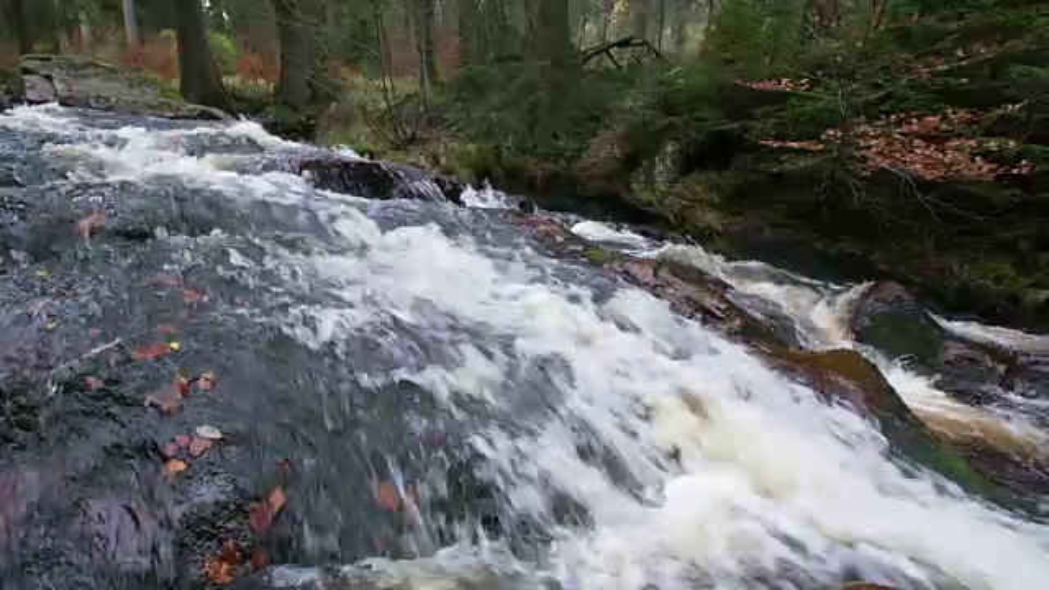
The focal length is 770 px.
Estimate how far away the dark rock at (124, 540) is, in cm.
276.2
